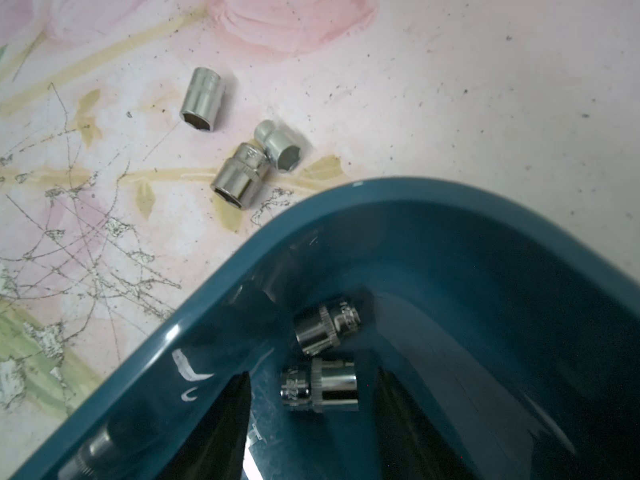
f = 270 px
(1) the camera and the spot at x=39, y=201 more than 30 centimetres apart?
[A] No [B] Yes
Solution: [A] No
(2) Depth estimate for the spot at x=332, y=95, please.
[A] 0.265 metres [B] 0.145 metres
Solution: [B] 0.145 metres
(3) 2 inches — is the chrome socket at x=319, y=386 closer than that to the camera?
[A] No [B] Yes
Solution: [A] No
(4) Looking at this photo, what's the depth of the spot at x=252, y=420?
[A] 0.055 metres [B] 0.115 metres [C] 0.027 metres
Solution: [B] 0.115 metres
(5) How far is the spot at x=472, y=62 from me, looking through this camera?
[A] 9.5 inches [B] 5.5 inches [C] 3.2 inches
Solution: [B] 5.5 inches
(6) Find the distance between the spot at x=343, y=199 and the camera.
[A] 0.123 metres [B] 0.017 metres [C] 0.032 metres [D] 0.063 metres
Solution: [D] 0.063 metres
